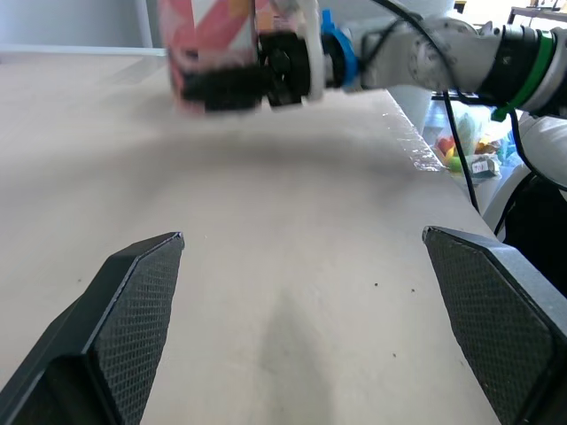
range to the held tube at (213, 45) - 257 mm
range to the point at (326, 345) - 151 mm
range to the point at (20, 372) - 55 mm
